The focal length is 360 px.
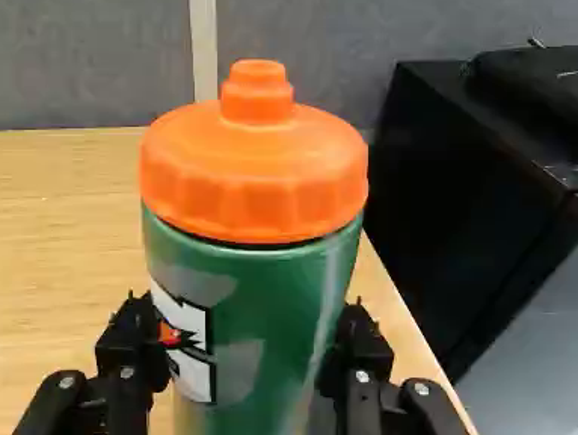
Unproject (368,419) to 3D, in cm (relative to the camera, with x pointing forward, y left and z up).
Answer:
(11.4, -2.4, -6.2)

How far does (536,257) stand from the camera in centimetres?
43.5

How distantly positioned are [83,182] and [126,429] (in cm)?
47.0

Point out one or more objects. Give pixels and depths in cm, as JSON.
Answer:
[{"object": "bottle", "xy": [251, 369], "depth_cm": 11.6}]

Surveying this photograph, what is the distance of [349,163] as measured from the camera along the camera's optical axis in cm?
9.8

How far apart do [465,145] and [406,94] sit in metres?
0.179

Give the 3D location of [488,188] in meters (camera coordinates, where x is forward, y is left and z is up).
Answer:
(0.492, -0.250, 0.037)

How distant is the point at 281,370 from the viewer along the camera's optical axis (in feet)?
0.386

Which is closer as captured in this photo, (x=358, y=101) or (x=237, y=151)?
(x=237, y=151)

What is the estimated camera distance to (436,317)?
607 millimetres

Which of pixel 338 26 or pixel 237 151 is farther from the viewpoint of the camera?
pixel 338 26

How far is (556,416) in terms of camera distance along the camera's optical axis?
77.8 cm

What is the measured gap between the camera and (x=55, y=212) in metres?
0.429

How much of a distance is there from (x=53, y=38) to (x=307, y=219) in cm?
64.0

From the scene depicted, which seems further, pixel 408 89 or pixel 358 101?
pixel 358 101

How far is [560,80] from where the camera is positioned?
0.520 m

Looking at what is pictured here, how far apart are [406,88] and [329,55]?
146 mm

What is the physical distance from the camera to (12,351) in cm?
29.3
